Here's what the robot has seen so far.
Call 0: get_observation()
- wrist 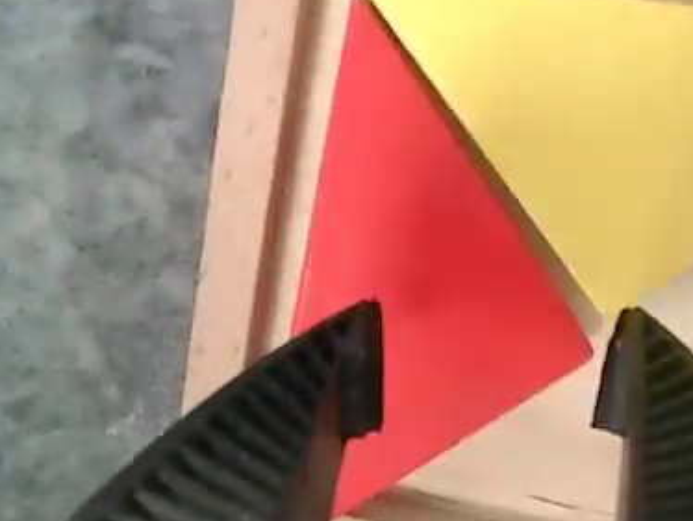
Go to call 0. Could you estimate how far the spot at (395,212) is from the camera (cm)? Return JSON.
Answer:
{"answer_cm": 13.3}
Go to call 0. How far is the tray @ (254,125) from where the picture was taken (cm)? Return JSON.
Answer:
{"answer_cm": 13.4}
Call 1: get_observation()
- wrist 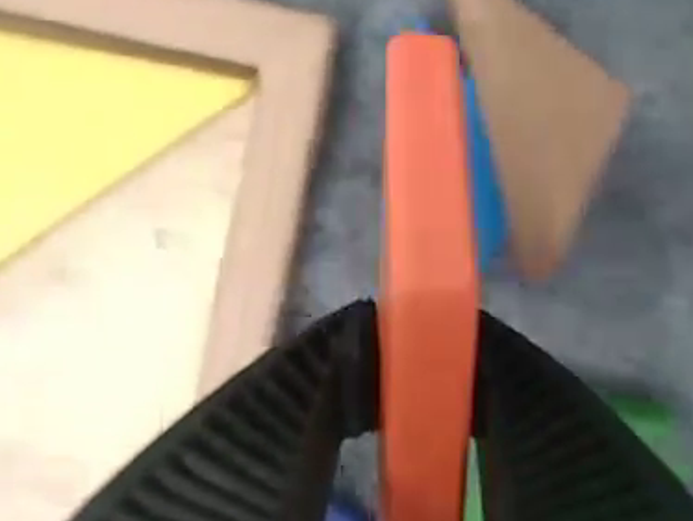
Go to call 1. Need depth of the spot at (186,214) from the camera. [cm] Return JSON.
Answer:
{"answer_cm": 14.5}
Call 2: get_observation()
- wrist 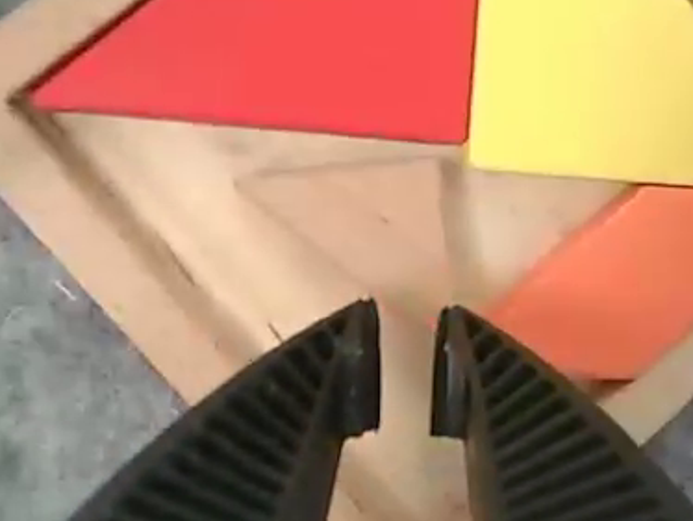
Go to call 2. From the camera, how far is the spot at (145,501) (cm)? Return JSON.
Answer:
{"answer_cm": 9.0}
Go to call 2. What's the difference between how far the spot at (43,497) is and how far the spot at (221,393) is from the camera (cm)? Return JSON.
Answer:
{"answer_cm": 4.6}
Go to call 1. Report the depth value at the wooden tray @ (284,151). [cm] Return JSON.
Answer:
{"answer_cm": 13.4}
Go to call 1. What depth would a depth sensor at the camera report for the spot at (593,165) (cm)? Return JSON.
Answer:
{"answer_cm": 13.0}
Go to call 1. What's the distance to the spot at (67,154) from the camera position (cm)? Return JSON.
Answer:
{"answer_cm": 13.6}
